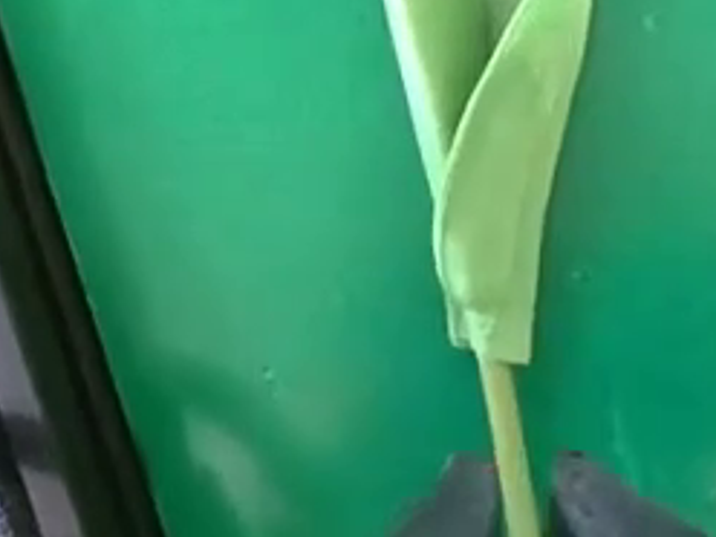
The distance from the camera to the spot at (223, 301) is 141 millimeters.
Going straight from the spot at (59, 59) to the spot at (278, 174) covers 38 millimeters.
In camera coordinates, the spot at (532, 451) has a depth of 135 millimeters.
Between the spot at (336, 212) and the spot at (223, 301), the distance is 22 millimeters.
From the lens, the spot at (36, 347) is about 136 millimeters away.
